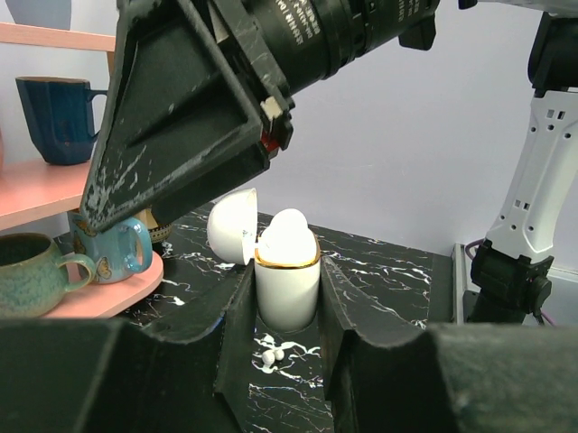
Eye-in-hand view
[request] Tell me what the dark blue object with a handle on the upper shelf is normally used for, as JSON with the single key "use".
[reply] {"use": "drinking hot beverages"}
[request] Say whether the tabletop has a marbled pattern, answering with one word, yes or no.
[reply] Yes
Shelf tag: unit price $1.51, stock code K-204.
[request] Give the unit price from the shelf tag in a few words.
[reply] $1.51
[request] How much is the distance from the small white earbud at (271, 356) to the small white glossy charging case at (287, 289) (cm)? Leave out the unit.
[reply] 36.1
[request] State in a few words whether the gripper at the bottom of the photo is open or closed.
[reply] closed around an object
